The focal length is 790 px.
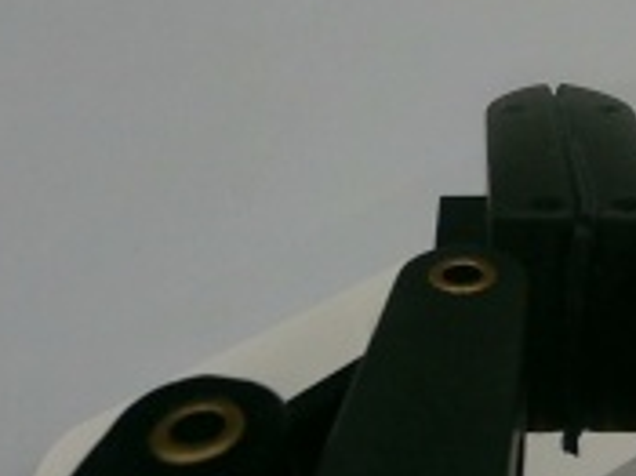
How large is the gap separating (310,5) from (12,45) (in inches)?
4.22

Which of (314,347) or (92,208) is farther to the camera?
(92,208)

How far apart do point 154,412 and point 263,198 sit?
0.613ft

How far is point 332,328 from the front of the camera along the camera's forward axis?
19.0 centimetres

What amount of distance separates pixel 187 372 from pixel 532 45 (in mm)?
151

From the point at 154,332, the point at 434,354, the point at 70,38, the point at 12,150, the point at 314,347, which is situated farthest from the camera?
the point at 70,38

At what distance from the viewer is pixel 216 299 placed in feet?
0.79

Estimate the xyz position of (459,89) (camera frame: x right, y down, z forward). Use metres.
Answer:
(0.047, -0.049, 0.258)

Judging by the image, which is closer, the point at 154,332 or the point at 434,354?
the point at 434,354

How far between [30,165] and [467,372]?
24.1 centimetres

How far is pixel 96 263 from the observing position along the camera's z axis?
255 mm

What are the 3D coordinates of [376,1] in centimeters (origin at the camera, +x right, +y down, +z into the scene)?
(2.1, -8.5, 28.4)

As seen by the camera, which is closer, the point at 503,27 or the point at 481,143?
the point at 481,143

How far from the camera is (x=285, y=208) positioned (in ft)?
0.82

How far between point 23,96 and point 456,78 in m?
0.15

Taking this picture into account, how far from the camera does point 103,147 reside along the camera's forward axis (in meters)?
0.28

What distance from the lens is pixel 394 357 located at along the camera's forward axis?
0.07 metres

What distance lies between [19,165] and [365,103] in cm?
11.2

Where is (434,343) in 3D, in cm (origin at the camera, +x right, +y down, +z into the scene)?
(1.0, 0.9, 6.8)

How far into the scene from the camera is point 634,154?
0.09 metres

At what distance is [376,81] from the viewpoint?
0.27 meters

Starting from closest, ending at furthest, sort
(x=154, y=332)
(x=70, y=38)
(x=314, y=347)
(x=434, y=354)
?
(x=434, y=354)
(x=314, y=347)
(x=154, y=332)
(x=70, y=38)

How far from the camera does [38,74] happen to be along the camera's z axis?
29.9 centimetres
